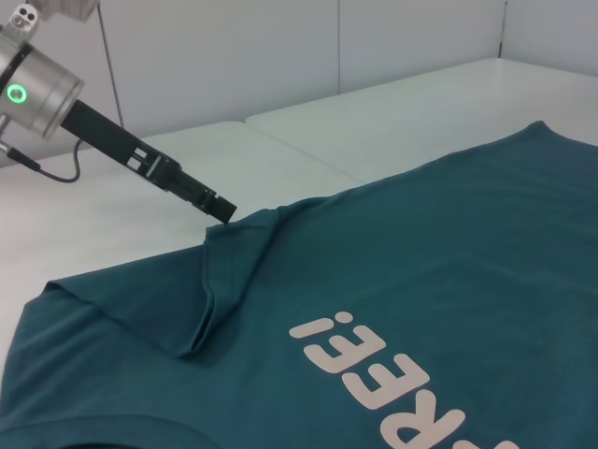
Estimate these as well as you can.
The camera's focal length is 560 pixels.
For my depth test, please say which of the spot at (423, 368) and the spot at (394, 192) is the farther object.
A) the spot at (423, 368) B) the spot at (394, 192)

B)

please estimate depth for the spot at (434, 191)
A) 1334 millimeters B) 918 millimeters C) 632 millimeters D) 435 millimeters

C)

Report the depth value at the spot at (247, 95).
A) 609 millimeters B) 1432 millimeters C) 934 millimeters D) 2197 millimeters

C)

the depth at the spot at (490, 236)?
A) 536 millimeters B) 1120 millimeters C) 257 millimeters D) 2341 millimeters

A)

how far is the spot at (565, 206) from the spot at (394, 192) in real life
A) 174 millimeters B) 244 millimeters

A)

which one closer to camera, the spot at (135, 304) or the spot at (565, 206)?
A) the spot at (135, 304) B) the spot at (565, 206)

A)

